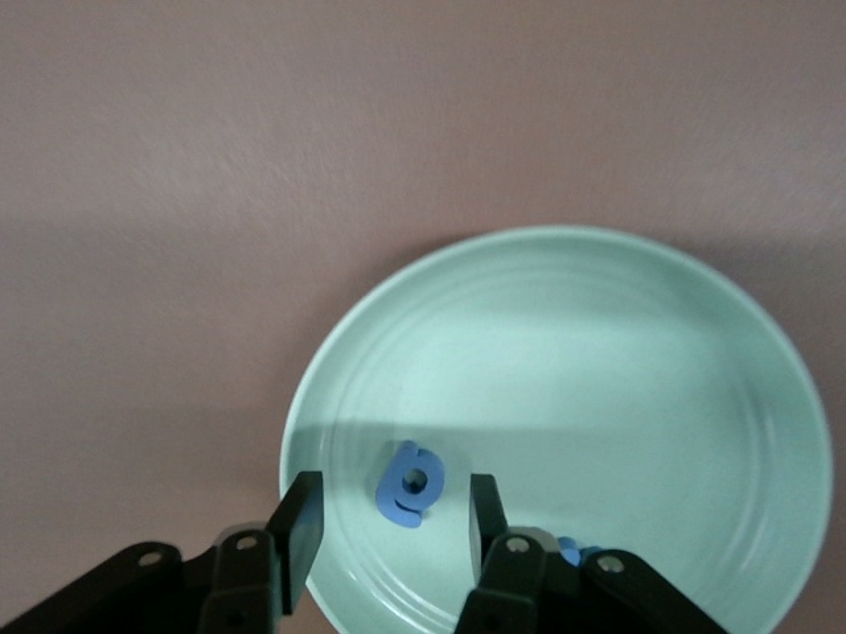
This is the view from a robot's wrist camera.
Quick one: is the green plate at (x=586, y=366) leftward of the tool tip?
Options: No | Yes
No
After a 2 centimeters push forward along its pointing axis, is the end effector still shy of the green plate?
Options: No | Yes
Yes
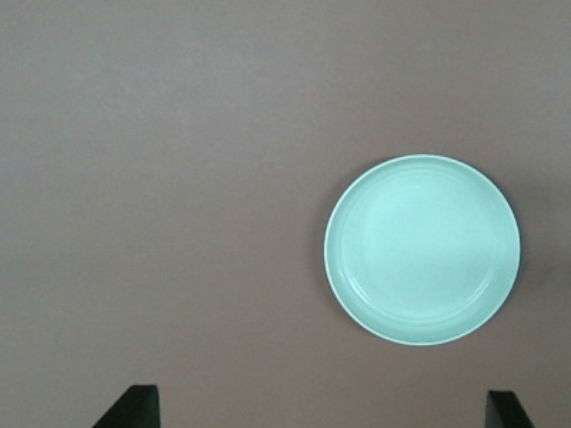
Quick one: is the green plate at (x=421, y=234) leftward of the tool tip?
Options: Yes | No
No
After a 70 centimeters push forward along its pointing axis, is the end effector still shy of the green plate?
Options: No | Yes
No
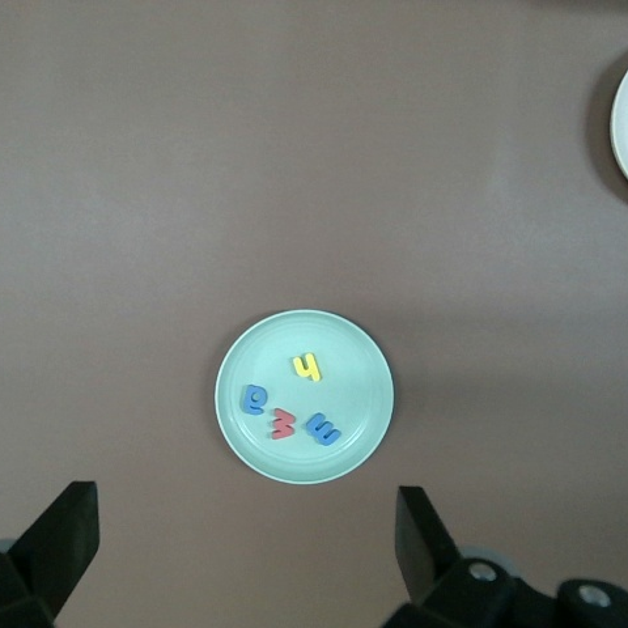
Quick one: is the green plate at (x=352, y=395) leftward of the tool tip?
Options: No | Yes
No
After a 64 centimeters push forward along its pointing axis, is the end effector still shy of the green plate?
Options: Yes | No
No
